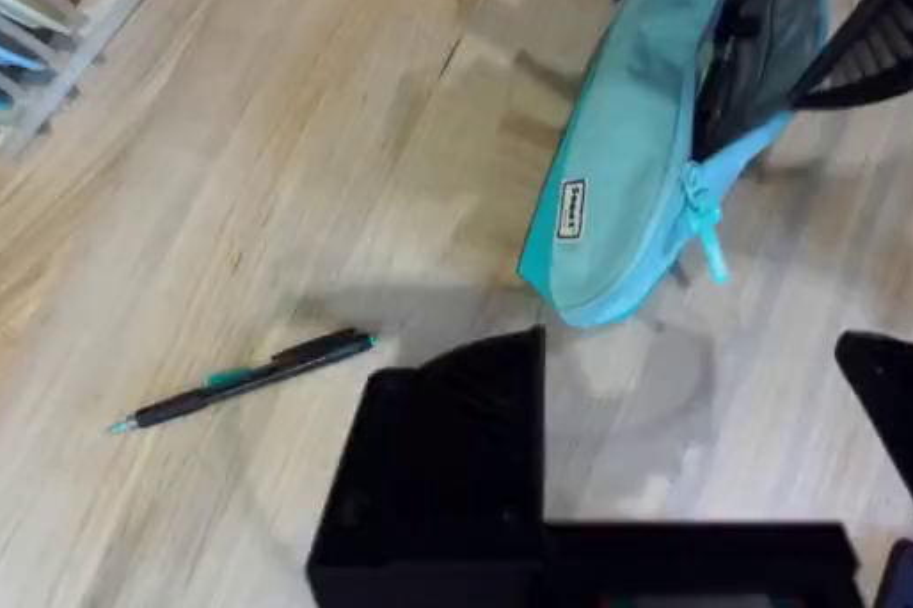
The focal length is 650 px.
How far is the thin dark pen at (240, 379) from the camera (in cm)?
34.8
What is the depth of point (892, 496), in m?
0.412
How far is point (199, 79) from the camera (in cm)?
37.6
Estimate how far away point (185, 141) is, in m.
0.371
